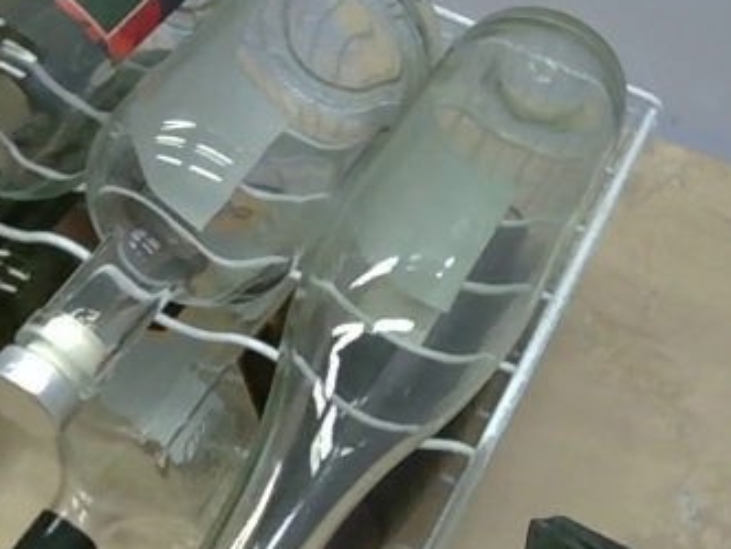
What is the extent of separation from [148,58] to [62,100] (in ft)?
0.130

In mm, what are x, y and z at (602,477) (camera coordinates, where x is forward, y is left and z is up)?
(494, -118, -103)

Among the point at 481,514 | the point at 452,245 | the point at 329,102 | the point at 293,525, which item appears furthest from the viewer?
the point at 481,514

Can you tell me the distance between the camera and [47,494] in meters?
0.438

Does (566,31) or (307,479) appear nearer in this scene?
(307,479)

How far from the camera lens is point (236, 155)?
34.7cm

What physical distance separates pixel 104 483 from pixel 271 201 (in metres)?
0.152

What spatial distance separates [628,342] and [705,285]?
0.070 meters

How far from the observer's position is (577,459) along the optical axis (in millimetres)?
498

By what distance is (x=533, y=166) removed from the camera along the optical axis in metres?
0.370

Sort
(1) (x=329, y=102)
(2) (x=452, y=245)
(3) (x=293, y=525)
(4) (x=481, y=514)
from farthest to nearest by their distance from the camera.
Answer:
(4) (x=481, y=514) → (1) (x=329, y=102) → (2) (x=452, y=245) → (3) (x=293, y=525)

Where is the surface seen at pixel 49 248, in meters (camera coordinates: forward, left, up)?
(0.441, 0.150, 0.013)

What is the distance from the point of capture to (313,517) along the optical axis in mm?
293

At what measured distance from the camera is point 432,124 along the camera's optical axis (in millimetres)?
372

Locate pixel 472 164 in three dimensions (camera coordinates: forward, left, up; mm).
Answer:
(363, -38, 41)

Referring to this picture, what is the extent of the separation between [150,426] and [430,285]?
0.134 m

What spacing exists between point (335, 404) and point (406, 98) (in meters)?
0.146

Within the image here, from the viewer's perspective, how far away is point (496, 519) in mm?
470

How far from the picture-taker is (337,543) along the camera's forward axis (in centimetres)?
38.6

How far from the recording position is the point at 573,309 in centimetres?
55.5

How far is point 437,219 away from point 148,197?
10.5cm

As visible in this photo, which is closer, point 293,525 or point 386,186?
point 293,525
